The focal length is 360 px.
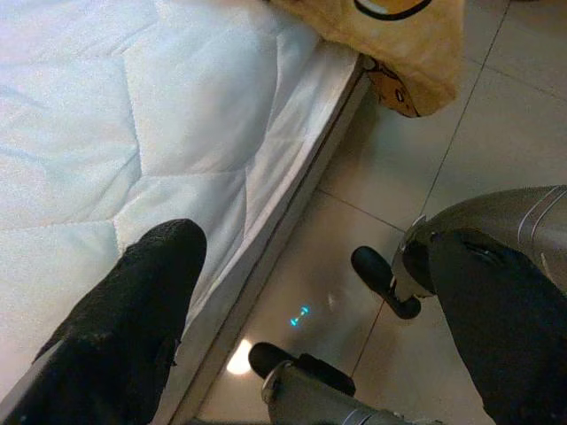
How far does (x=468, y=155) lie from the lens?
34.84 inches

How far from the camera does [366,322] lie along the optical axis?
761 mm

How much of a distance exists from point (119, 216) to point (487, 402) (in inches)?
8.25

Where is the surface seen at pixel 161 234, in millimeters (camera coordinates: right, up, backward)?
(-30, -5, -87)

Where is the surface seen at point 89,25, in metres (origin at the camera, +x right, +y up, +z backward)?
(-0.130, 0.124, -0.235)

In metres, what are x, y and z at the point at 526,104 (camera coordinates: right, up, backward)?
(0.628, 0.289, -0.939)

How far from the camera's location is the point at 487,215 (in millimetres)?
337

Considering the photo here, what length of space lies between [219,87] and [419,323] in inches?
27.07

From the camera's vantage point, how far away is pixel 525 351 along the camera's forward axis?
2.61 inches

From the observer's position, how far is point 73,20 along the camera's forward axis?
0.770 ft

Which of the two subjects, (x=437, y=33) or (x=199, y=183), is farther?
(x=437, y=33)

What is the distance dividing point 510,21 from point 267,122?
42.46 inches

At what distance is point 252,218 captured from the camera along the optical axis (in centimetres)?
30.1

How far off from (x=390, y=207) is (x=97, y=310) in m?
0.82

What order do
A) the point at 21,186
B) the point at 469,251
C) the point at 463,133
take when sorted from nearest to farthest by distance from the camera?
the point at 469,251, the point at 21,186, the point at 463,133

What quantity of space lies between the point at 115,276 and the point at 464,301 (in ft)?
0.26

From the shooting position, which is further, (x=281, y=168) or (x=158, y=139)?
(x=281, y=168)

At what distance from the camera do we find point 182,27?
24.4 centimetres

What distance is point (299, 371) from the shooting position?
0.39m

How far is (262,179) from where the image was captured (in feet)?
0.99

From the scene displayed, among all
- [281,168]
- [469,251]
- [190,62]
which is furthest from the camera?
[281,168]

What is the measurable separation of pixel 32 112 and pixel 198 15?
0.12 meters
